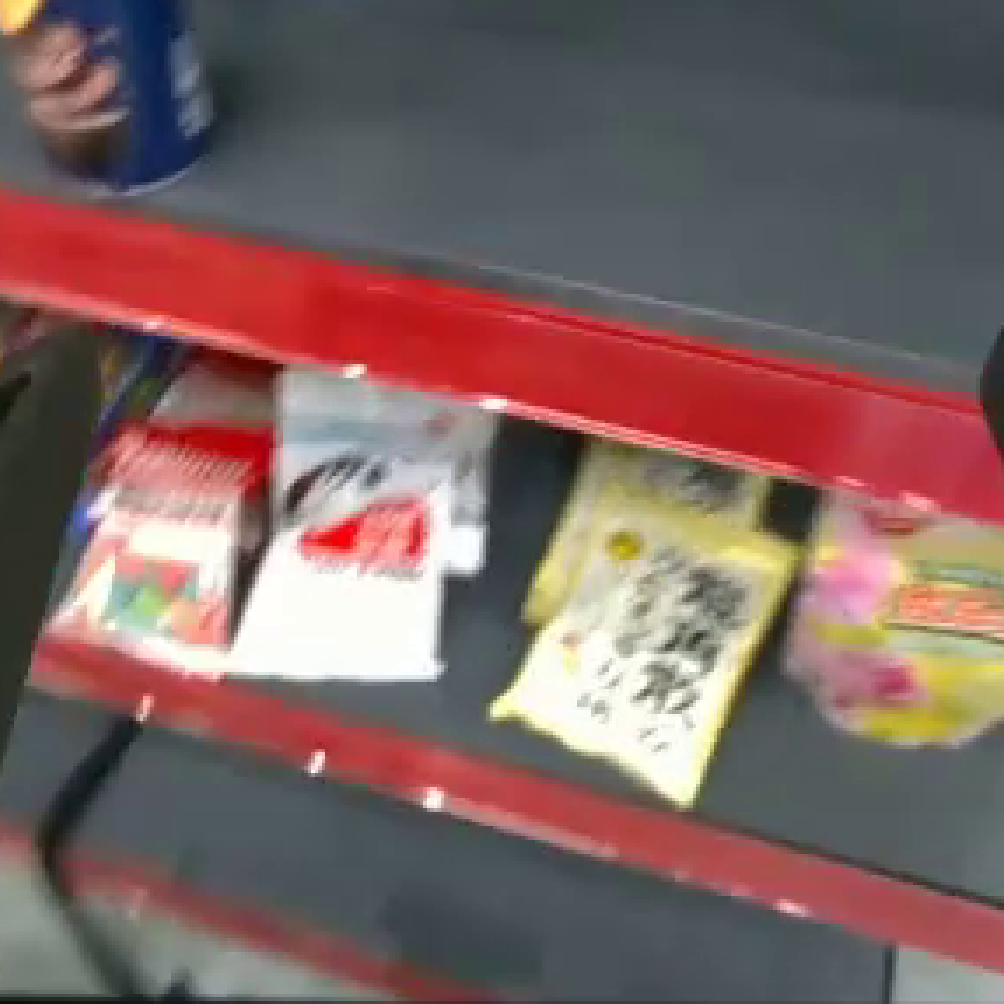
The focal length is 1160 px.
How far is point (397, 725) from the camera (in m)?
0.715
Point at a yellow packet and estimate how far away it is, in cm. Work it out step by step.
Location: (634, 669)
Endpoints: (569, 597), (744, 678)
Size in pixels = sqrt((744 - 569)^2 + (678 - 597)^2) = 193 px
Actual size ≈ 11.6 cm
Depth = focal length * actual size / size in pixels = 1160 * 11.6 / 193 = 69.7 cm
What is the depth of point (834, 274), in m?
0.373
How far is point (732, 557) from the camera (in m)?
0.759
